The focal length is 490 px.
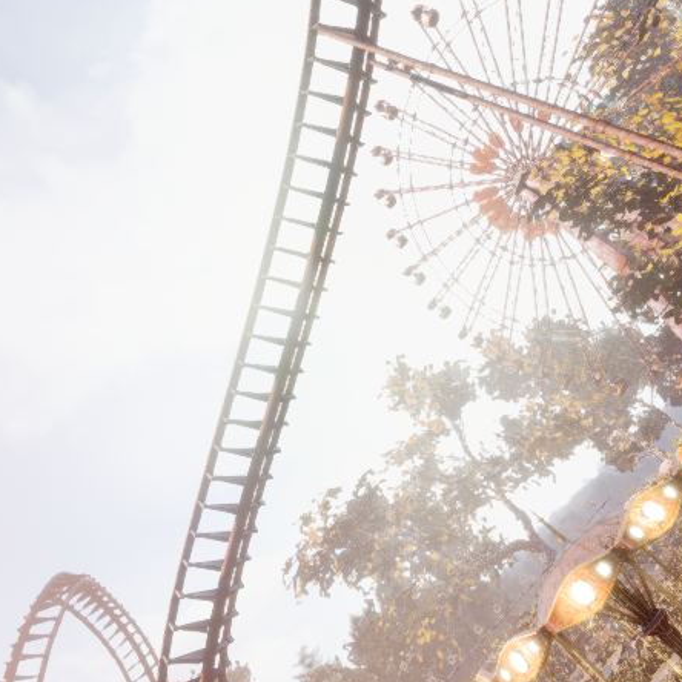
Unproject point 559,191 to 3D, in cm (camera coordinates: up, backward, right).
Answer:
(938, -3053, 1335)

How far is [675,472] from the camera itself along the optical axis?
10.6 m

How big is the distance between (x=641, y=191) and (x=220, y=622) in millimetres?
25178

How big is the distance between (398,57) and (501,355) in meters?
51.8

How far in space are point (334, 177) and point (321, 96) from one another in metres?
2.25

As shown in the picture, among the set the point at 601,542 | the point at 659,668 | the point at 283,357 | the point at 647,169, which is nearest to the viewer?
the point at 601,542

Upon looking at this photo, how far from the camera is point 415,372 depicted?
248 feet

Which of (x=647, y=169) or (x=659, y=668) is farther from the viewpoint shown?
(x=647, y=169)

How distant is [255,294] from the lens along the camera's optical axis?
14.4 metres

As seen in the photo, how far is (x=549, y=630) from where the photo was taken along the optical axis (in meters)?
10.0

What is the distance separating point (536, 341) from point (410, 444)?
30814mm

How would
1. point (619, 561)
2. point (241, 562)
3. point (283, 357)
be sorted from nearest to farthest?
point (619, 561), point (283, 357), point (241, 562)

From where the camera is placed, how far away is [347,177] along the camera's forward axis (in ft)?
49.2

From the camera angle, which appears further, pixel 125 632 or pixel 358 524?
pixel 358 524

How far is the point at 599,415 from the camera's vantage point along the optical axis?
75.4 metres

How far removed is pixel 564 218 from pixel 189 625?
28.7m

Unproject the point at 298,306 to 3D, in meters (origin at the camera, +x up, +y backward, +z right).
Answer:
(1.09, -14.37, -1.29)

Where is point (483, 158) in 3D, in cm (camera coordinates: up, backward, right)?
(1889, -5005, 1439)

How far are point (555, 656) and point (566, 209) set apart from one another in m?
41.0

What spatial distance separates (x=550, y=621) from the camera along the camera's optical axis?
32.6 feet

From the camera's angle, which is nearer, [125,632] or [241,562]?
[241,562]

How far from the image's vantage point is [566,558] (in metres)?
12.5

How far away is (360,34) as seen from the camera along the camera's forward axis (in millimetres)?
12799
